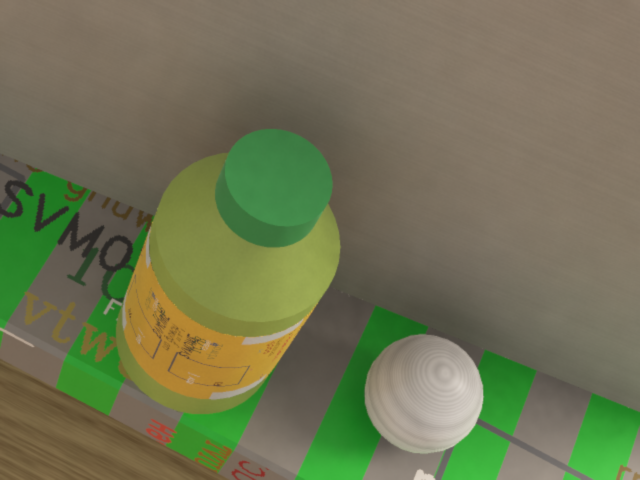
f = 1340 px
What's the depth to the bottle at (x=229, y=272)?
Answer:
0.371 m.
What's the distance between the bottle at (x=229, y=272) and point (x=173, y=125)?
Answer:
0.073 m.
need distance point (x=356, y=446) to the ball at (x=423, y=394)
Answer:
0.040 m.
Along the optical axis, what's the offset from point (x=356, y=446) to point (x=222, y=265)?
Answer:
-0.087 m.
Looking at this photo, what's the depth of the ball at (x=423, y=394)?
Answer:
0.431 m.
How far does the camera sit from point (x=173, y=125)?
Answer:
0.424 m.
